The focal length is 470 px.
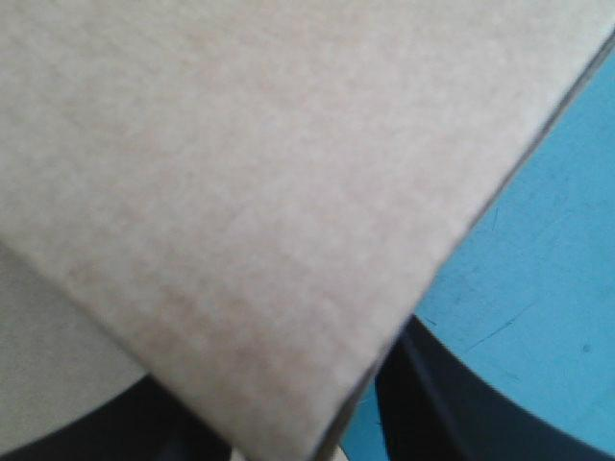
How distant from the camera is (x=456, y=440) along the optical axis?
0.065m

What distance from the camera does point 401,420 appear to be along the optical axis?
95 millimetres

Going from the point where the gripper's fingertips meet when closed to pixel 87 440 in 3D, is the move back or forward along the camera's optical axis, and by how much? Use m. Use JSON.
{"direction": "back", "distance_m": 0.060}

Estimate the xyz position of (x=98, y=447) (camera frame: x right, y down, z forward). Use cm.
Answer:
(-2.6, 3.0, 6.0)

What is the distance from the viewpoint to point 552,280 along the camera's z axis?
24.3 centimetres

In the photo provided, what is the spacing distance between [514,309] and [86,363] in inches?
8.78

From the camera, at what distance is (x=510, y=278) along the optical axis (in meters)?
0.245

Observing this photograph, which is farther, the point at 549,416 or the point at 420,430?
the point at 549,416

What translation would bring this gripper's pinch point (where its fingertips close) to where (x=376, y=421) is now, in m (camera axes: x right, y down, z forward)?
(0.033, 0.072, 0.112)

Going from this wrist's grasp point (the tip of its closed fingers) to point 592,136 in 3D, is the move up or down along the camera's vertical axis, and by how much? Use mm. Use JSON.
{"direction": "up", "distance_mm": 71}

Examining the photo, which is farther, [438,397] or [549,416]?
[549,416]

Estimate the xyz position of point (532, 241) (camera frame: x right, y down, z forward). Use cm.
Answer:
(11.8, 1.7, 24.8)

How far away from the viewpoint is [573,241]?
247mm

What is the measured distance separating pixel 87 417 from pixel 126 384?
7.81 inches

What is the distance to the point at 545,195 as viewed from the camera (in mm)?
254

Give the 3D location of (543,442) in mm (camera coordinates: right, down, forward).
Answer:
(32, 32, 64)

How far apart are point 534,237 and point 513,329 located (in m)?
0.049

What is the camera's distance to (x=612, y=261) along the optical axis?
243 mm

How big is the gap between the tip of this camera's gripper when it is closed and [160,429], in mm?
60

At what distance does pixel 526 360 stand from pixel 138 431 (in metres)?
0.218

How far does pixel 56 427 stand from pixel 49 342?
0.043 metres

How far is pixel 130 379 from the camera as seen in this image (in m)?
0.248

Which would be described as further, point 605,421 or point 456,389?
point 605,421

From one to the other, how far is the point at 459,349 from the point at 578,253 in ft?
0.258

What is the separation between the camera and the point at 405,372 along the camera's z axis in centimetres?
9.2
